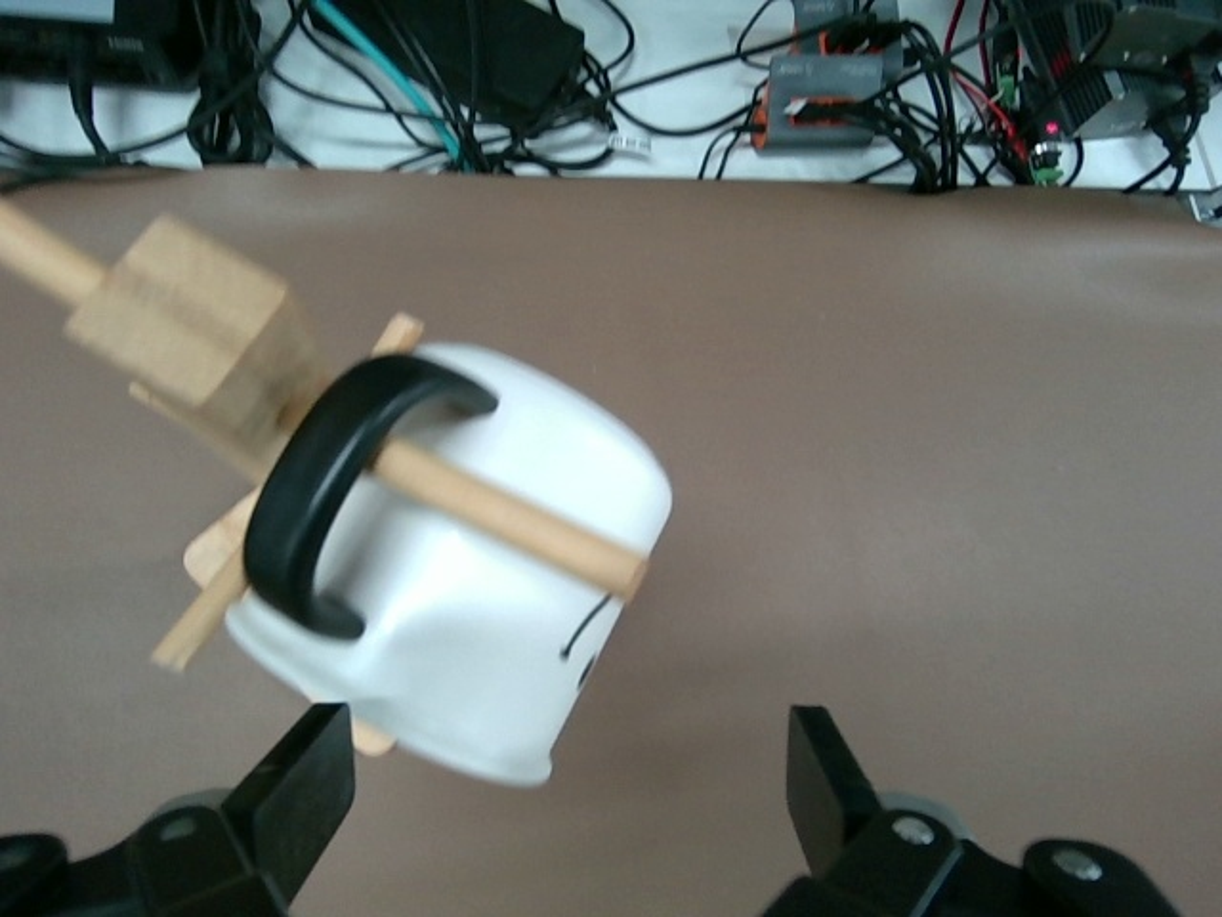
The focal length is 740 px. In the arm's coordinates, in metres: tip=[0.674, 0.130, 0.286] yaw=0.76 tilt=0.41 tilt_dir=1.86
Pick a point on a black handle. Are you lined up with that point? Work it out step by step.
Black handle: pixel (346, 428)
Spot straight below the gripper: (559, 739)
Offset right in the image ≈ -0.046 m
Offset up in the image ≈ 0.060 m
Image right, in the arm's axes = (cos(yaw), sin(yaw)) = (cos(0.76), sin(0.76)) = (0.725, 0.689)
Image up, in the arm's axes = (-sin(yaw), cos(yaw)) = (-0.689, 0.725)
Move = offset right × image right + offset up × image up = -0.046 × (0.725, 0.689) + 0.060 × (-0.689, 0.725) = (-0.075, 0.012) m
Target = tip + move = (0.674, 0.130) + (-0.075, 0.012) = (0.599, 0.142) m
Length of the move = √((-0.075)² + 0.012²) = 0.076 m
Lined up (within 0.02 m)? 0.076 ≥ 0.02, so no
